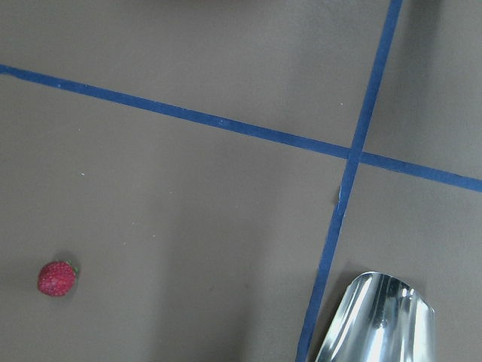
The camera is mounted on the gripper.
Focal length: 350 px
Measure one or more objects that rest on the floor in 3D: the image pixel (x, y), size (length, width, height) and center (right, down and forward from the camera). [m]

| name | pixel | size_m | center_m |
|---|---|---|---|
| red strawberry | [56, 278] | [0.028, 0.023, 0.032] | [-0.164, 0.087, 0.317] |

